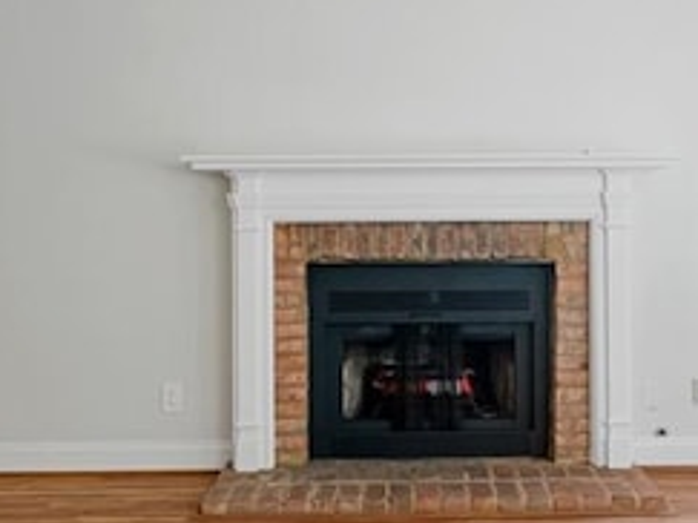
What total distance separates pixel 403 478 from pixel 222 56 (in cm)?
207

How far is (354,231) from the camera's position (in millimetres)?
4572

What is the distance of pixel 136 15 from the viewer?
4.72m

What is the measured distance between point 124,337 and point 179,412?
16.7 inches

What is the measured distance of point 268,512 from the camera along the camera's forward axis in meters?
4.00

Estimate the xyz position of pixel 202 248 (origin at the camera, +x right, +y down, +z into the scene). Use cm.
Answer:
(-66, -6, 472)

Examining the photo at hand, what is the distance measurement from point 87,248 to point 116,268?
0.16m

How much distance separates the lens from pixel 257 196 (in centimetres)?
454

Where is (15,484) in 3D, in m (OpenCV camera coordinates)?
(-1.46, 0.98, 4.67)

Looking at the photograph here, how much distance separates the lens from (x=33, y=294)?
4.78 m

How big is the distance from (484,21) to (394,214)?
993 millimetres

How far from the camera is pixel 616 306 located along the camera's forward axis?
4.49m

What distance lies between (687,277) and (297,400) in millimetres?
1885

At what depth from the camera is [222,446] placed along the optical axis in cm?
474

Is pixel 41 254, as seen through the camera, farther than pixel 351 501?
Yes

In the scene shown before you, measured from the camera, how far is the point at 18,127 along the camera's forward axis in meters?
4.77

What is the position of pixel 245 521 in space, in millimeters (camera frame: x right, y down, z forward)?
(-389, 997, 3983)

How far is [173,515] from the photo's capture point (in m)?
4.09

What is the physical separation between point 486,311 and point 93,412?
1.86m
